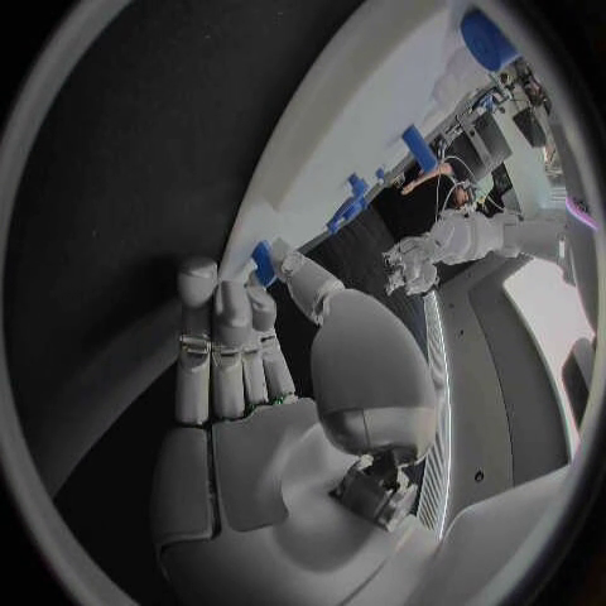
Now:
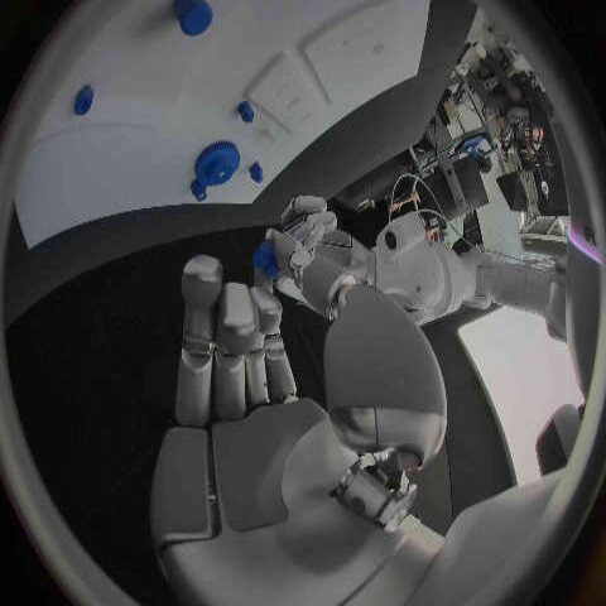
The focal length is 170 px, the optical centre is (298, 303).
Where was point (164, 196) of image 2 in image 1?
[309, 239]
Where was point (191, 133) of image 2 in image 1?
[349, 195]
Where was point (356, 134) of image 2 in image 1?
hidden
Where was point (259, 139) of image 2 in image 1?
[371, 184]
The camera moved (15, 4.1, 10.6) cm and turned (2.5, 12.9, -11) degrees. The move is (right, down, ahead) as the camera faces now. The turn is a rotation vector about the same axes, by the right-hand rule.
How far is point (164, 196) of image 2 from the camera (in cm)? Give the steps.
Match in image 1: (309, 239)
Lens distortion: too large to triangulate
Depth by eye ≈ 16.8 cm
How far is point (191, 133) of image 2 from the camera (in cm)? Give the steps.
Match in image 1: (349, 195)
Lens distortion: too large to triangulate
Depth by eye ≈ 11.9 cm
